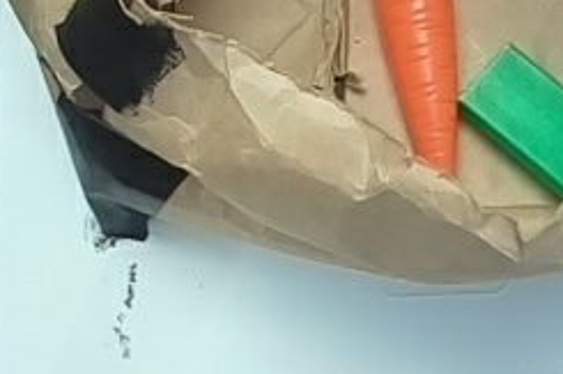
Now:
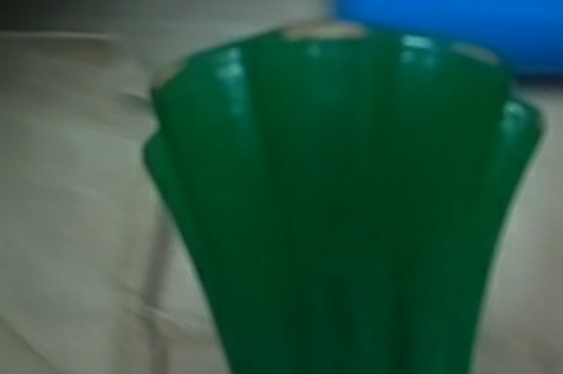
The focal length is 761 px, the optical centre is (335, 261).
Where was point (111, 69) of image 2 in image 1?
out of view
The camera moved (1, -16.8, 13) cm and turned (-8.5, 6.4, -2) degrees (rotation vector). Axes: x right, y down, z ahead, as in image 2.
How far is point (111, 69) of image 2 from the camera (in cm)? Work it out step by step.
Match in image 1: out of view, so can't triangulate
Depth by eye: about 13.8 cm
